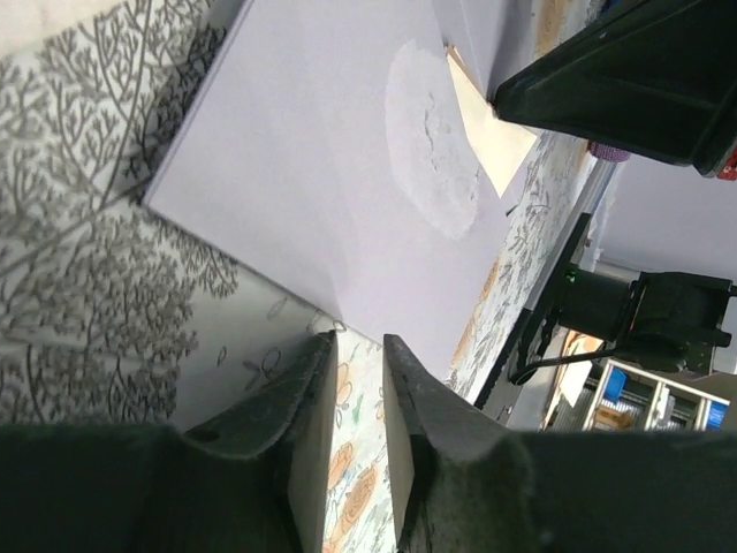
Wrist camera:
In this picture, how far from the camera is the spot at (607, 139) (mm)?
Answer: 204 mm
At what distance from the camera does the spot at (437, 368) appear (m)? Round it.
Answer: 0.26 m
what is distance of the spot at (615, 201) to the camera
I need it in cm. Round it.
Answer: 77 cm
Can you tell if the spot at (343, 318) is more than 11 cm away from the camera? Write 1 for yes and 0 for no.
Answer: 1
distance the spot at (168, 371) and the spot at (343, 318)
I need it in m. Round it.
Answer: 0.07 m
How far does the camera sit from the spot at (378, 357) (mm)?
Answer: 189 mm
